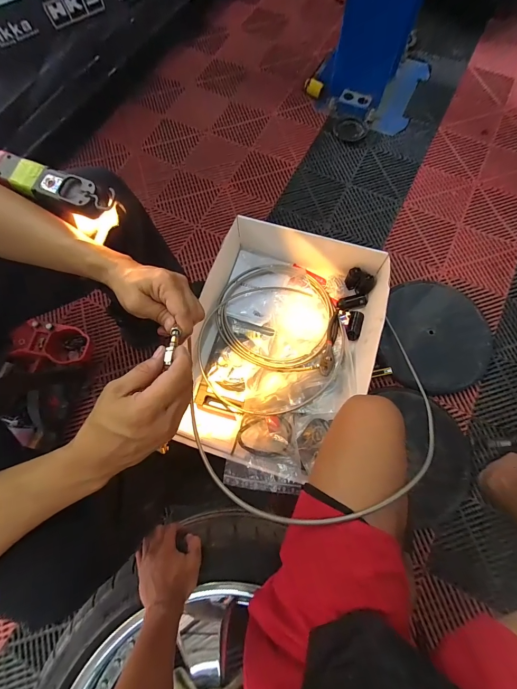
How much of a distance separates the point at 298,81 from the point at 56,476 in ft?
5.156

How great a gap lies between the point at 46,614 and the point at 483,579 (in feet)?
2.827

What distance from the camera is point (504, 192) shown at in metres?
1.038

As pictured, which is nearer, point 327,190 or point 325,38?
point 327,190

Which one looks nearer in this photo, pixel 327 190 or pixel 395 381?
pixel 395 381

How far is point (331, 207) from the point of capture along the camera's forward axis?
3.462ft

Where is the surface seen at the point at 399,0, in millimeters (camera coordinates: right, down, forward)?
(448, -1093, 944)

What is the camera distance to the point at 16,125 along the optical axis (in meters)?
0.931

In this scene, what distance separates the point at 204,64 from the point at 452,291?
139.2 centimetres

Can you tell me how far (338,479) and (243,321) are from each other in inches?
21.10

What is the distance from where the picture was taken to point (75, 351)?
2.710ft

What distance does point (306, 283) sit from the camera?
0.933 metres

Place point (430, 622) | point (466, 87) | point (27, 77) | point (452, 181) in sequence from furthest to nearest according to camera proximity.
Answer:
point (466, 87)
point (452, 181)
point (27, 77)
point (430, 622)

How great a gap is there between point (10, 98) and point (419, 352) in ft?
4.631

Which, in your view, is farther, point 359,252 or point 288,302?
point 288,302

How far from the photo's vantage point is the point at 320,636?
1.153 ft

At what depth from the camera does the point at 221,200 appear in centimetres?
107.7

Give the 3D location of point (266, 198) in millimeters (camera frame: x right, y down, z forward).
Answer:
(30, -523, 1069)

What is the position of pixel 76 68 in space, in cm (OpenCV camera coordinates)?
(-60.4, -91.8, 98.8)

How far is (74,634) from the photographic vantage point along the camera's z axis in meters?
0.484

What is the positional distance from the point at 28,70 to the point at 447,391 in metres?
1.535

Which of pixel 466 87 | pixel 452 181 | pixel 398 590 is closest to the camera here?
pixel 398 590

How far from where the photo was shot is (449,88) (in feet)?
3.651
